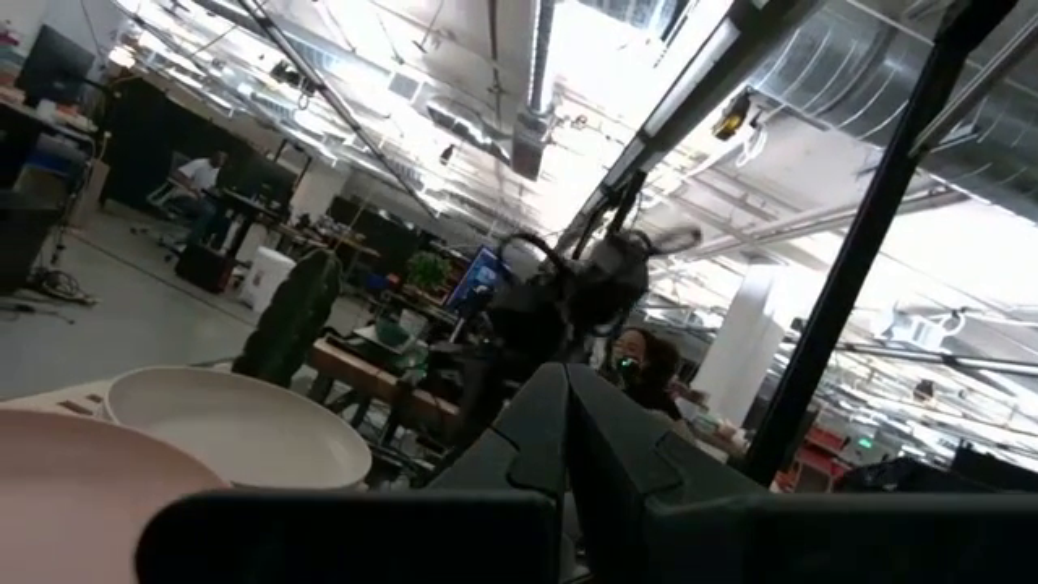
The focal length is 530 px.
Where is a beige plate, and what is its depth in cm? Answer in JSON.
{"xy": [268, 438], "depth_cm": 45.6}
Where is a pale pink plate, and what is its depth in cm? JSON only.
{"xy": [91, 476], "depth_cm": 29.4}
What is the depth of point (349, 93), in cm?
527.1
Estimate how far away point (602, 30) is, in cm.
291.7
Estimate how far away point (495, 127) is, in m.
5.25
